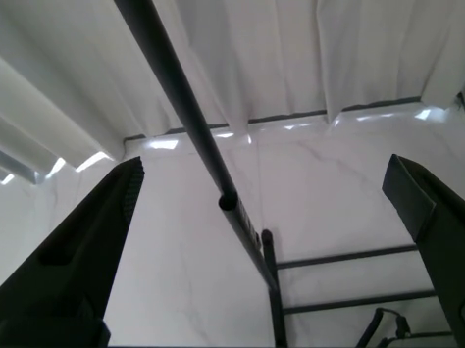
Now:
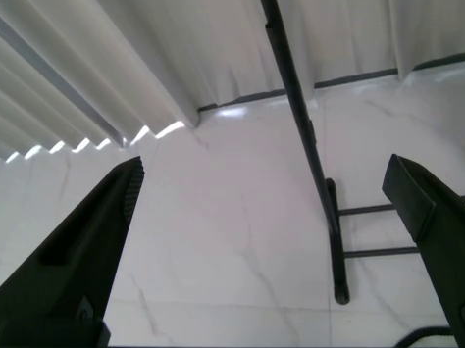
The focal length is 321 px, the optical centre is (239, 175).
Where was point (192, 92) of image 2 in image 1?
[115, 122]
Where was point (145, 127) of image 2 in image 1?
[61, 160]
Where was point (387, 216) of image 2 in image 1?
[319, 269]
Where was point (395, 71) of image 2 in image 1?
[324, 112]
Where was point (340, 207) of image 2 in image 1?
[278, 259]
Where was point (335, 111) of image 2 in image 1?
[269, 151]
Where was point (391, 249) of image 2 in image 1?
[326, 304]
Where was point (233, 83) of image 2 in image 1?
[163, 116]
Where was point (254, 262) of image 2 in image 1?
[196, 321]
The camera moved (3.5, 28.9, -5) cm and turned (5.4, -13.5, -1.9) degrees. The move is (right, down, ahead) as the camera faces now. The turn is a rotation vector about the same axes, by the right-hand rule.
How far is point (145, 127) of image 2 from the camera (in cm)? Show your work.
Match in image 1: (61, 160)
Lens distortion: small
With the camera's turn undone = (61, 160) rotated by (-5.4, 13.5, 1.9) degrees = (150, 186)
Parallax in y = 186 - 127 = 59 px
Pixels from centre = 186 - 175 = 11 px
Depth = (focal length * move down - pixels from centre * move ahead) / parallax = (321 * 28.9 - 11 * (-5)) / 59 = (9276.9 - (-55)) / 59 = 9331.9 / 59 = 158.2 cm
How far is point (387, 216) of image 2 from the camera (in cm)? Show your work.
Match in image 1: (319, 269)
Lens distortion: small
With the camera's turn undone = (319, 269) rotated by (-5.4, 13.5, 1.9) degrees = (406, 318)
Parallax in y = 318 - 216 = 102 px
Pixels from centre = 318 - 175 = 143 px
Depth = (focal length * move down - pixels from centre * move ahead) / parallax = (321 * 28.9 - 143 * (-5)) / 102 = (9276.9 - (-715)) / 102 = 9991.9 / 102 = 98.0 cm
